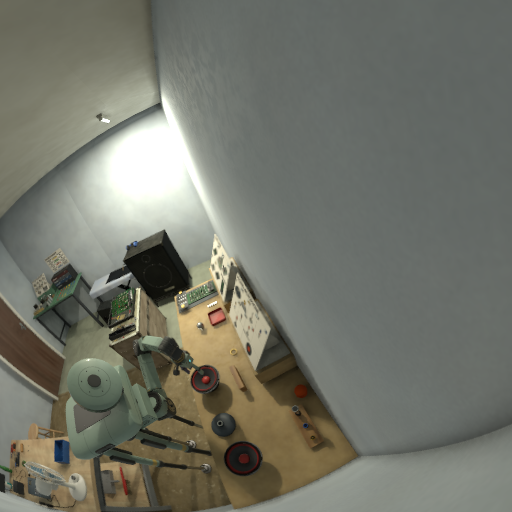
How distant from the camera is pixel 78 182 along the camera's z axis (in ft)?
7.828

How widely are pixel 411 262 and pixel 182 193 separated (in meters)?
3.203

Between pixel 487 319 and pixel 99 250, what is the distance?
3982mm

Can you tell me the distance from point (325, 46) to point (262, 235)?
1.406 ft

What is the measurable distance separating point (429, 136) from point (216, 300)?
164.8cm

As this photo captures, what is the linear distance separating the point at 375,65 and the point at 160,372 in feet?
9.114

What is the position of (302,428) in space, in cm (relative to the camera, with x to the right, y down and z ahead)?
(20.9, 77.4, 77.4)

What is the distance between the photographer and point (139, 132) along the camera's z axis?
234.7 centimetres

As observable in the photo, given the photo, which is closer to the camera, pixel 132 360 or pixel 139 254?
pixel 132 360

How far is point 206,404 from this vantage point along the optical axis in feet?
3.269

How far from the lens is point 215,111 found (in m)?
0.378

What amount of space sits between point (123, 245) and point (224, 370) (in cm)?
287.2

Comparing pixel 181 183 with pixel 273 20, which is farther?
pixel 181 183

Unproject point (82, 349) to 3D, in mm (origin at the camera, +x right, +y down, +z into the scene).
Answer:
(-2915, 1571, 2706)

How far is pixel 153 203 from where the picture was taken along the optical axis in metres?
2.927

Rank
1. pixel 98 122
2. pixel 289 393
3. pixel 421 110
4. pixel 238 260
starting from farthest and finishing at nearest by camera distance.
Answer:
pixel 98 122, pixel 238 260, pixel 289 393, pixel 421 110

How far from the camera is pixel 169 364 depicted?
220.1 centimetres

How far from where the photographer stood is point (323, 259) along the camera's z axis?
0.267 metres

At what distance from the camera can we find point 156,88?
1534mm

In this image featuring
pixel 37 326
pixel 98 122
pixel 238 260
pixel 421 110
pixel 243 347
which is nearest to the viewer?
pixel 421 110

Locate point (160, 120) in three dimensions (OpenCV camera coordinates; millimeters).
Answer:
(-1248, -1771, 2350)

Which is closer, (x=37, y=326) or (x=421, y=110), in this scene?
(x=421, y=110)

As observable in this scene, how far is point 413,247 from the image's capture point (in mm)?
122
